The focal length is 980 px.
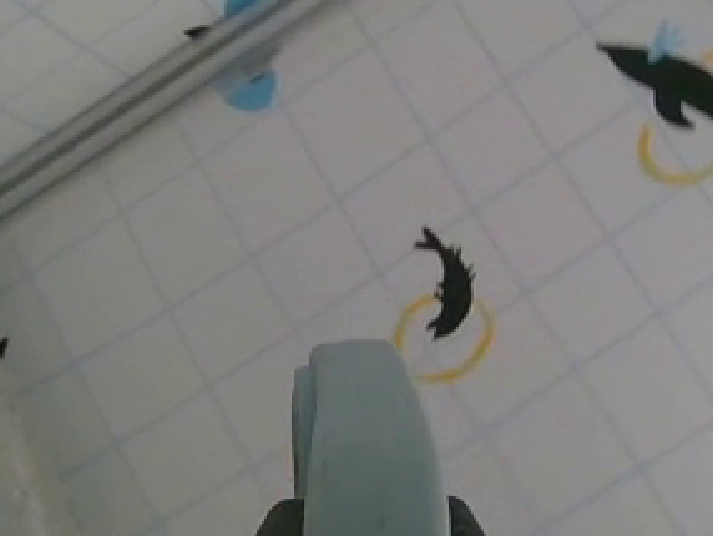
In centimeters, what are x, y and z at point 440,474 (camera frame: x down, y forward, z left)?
(1.8, 8.8, -0.7)

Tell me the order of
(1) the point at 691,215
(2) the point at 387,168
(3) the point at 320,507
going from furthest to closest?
(2) the point at 387,168 > (1) the point at 691,215 > (3) the point at 320,507

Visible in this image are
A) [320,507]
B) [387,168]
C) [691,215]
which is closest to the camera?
[320,507]

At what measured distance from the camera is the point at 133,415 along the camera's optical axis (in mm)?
793

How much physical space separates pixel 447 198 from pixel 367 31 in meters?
0.153

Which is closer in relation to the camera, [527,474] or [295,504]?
[295,504]

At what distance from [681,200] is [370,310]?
25.0 cm

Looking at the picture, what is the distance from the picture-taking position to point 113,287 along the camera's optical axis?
807 millimetres

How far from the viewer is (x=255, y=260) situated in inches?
30.98

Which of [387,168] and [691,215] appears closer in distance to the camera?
[691,215]

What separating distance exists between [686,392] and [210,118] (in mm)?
429

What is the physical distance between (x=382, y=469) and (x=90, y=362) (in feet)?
2.466

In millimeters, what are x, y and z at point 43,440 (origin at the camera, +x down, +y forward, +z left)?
(140, 805, 256)

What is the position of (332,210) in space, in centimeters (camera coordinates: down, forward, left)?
(-4.6, 77.9, 1.9)

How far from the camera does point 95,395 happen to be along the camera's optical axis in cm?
80.0

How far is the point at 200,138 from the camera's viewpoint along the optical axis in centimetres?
80.5

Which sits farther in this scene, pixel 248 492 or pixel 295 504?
pixel 248 492

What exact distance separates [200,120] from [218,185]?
58mm

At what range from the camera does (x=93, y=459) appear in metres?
0.794

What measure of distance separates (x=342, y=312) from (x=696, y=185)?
0.285 metres

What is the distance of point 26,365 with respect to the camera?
81.4 cm

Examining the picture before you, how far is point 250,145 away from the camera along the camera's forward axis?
79.7cm

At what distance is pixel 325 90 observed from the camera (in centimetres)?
78.9
